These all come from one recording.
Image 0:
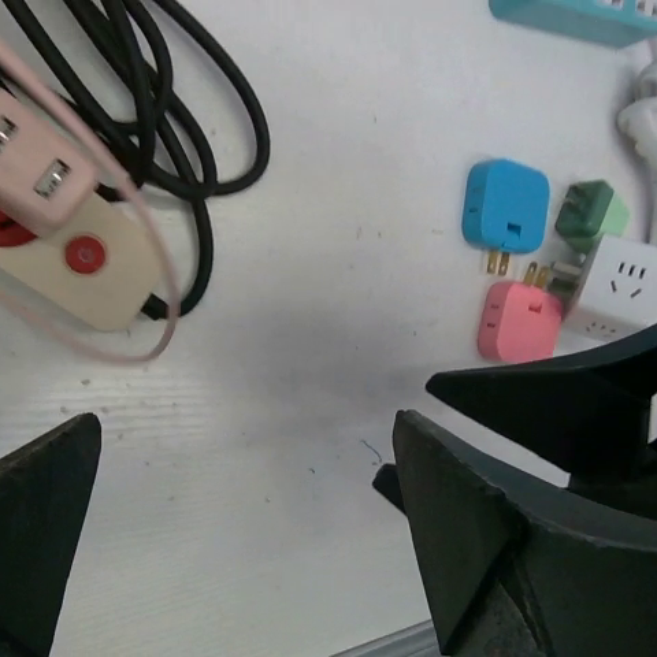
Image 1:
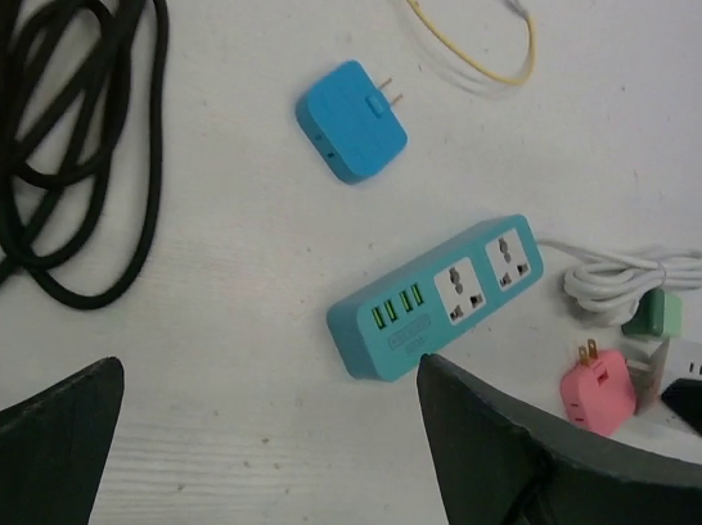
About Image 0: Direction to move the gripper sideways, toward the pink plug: left.
